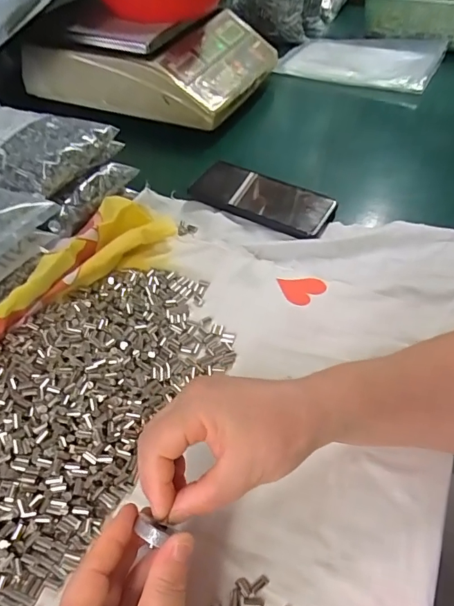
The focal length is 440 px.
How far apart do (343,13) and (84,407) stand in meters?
1.107

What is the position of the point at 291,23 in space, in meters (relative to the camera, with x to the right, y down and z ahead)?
(0.116, -0.510, 0.916)

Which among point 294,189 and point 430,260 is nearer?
point 430,260

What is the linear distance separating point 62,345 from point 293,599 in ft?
0.838

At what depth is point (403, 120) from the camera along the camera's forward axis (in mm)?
768

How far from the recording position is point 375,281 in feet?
1.471

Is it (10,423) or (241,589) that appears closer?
(241,589)

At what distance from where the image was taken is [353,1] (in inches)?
43.43

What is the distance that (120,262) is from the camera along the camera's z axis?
461 millimetres

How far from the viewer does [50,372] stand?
33.9cm

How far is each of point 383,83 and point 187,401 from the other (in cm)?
74.5

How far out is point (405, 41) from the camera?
890 mm

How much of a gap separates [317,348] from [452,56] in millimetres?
760

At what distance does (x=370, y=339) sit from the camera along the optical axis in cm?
39.4

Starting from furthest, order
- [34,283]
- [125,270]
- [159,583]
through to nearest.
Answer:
[125,270] → [34,283] → [159,583]

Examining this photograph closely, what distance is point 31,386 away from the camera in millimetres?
327

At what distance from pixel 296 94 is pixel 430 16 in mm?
293

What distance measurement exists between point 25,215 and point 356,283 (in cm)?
30.9

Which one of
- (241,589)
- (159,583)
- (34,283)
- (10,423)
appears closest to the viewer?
(159,583)

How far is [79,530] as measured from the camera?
0.872 feet

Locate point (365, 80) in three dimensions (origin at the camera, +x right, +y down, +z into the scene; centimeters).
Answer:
(22.6, -35.6, 79.9)

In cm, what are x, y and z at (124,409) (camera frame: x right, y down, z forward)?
(-7.8, 8.3, 32.4)

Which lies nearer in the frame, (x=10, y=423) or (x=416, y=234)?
(x=10, y=423)
